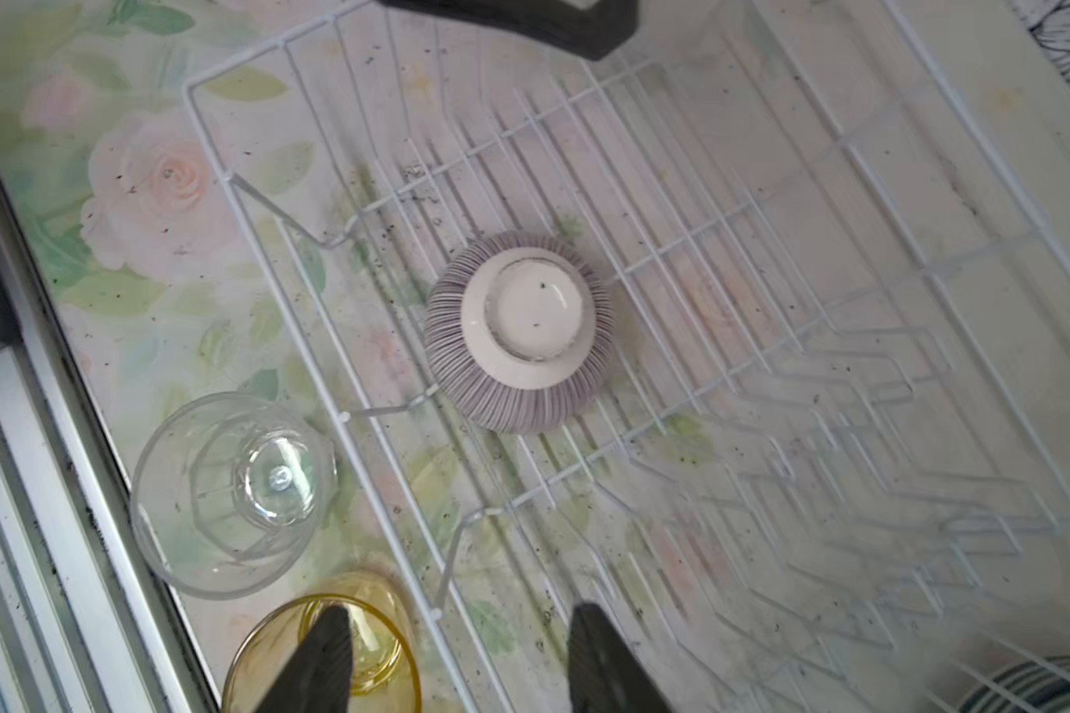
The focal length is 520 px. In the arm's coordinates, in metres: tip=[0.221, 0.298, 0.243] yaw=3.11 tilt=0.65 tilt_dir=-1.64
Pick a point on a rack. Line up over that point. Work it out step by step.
Rack: pixel (883, 484)
Going straight down, the gripper lands at: (444, 496)
Offset right in the image ≈ 0.280 m
Offset up in the image ≈ 0.004 m
Image right, in the arm's axes = (cos(yaw), sin(yaw)) = (cos(3.11), sin(3.11)) = (-1.000, 0.032)
Image up, in the arm's axes = (-sin(yaw), cos(yaw)) = (-0.032, -1.000)
Move = offset right × image right + offset up × image up = 0.280 × (-1.000, 0.032) + 0.004 × (-0.032, -1.000) = (-0.280, 0.005) m
New position = tip + move = (0.221, 0.298) + (-0.280, 0.005) = (-0.059, 0.303) m
Distance to move = √((-0.280)² + 0.005²) = 0.280 m
Lined up already (within 0.02 m)? 0.280 ≥ 0.02, so no
